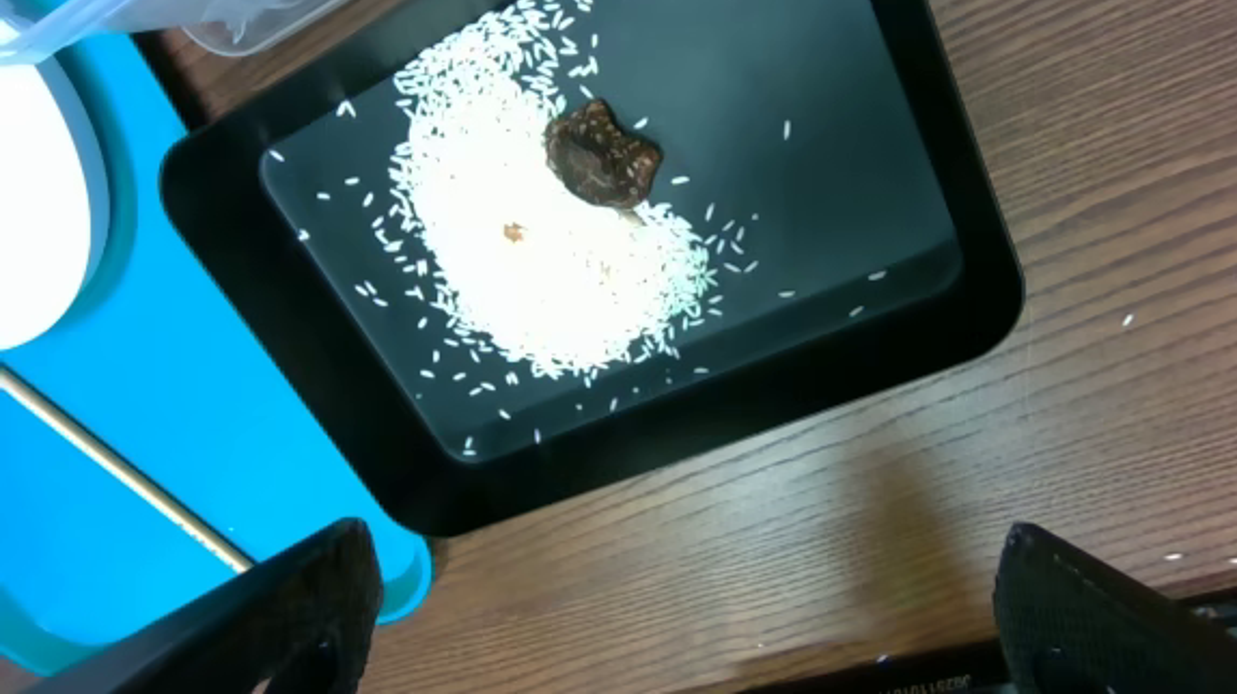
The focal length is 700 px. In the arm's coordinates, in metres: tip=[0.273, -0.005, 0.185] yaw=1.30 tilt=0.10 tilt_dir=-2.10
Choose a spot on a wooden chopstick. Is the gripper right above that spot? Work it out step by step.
Wooden chopstick: pixel (195, 522)
Spot straight below the gripper: (734, 201)
Offset right in the image ≈ -0.279 m
Offset up in the image ≈ -0.183 m
Image right, in the arm's axes = (cos(yaw), sin(yaw)) = (cos(1.30), sin(1.30)) = (0.267, 0.964)
Image up, in the arm's axes = (-sin(yaw), cos(yaw)) = (-0.964, 0.267)
Move = offset right · image right + offset up · image up = -0.279 · (0.267, 0.964) + (-0.183) · (-0.964, 0.267) = (0.102, -0.318) m
Goal = tip + move = (0.273, -0.005) + (0.102, -0.318) = (0.375, -0.323) m
Distance to move = √(0.102² + (-0.318)²) = 0.334 m
Lined up (within 0.02 m)? 0.334 ≥ 0.02, so no
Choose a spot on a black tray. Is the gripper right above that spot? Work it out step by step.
Black tray: pixel (869, 197)
Spot straight below the gripper: (734, 201)
Offset right in the image ≈ 0.050 m
Offset up in the image ≈ 0.003 m
Image right, in the arm's axes = (cos(yaw), sin(yaw)) = (cos(1.30), sin(1.30)) = (0.267, 0.964)
Image up, in the arm's axes = (-sin(yaw), cos(yaw)) = (-0.964, 0.267)
Move = offset right · image right + offset up · image up = 0.050 · (0.267, 0.964) + 0.003 · (-0.964, 0.267) = (0.010, 0.049) m
Goal = tip + move = (0.273, -0.005) + (0.010, 0.049) = (0.283, 0.044) m
Distance to move = √(0.010² + 0.049²) = 0.050 m
Lined up (within 0.02 m)? 0.050 ≥ 0.02, so no
